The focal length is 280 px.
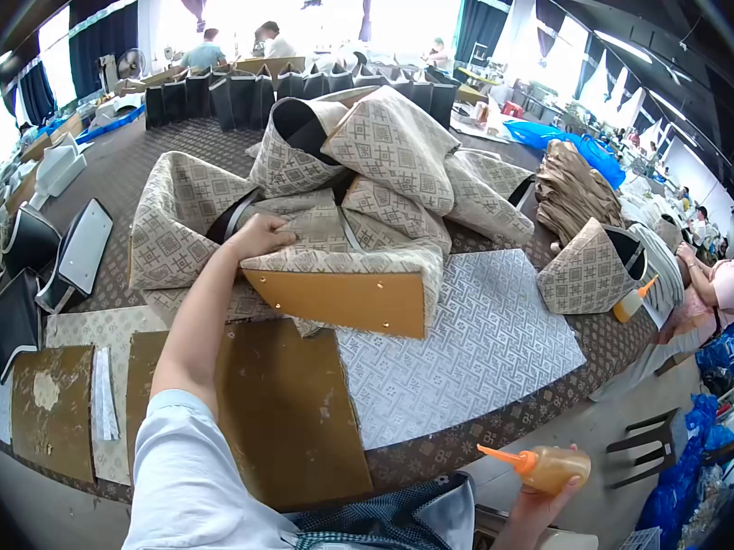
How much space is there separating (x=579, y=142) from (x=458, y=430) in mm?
1426

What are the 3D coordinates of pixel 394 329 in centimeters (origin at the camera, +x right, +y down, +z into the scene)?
(3.5, 7.0, 35.7)

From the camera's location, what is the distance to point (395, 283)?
326mm

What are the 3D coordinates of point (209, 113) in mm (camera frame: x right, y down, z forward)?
(-785, -805, 1063)

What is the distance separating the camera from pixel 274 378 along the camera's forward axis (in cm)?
40.9

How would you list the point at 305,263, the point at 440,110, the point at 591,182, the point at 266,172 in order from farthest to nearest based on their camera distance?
the point at 440,110
the point at 591,182
the point at 266,172
the point at 305,263

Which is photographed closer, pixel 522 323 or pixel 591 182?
pixel 522 323

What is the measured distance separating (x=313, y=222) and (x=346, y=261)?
0.180 metres

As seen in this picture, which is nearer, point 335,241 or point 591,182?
point 335,241

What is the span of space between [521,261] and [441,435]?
0.498 meters

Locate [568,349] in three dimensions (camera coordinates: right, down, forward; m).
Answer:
(0.467, 0.173, 0.512)

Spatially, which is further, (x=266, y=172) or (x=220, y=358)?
(x=266, y=172)

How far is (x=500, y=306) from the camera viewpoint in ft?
1.871

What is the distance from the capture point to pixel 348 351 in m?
0.465

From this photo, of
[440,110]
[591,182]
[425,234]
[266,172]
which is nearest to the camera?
[266,172]

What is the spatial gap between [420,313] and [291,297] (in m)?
0.190

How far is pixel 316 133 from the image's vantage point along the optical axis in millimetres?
547

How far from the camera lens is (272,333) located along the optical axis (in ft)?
1.499

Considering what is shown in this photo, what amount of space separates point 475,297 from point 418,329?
28.8 cm

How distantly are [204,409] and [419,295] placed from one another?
0.276 m

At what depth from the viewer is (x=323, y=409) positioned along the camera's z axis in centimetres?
38.8

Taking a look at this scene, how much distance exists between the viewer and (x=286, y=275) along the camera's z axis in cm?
38.0

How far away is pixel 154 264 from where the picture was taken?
0.318m
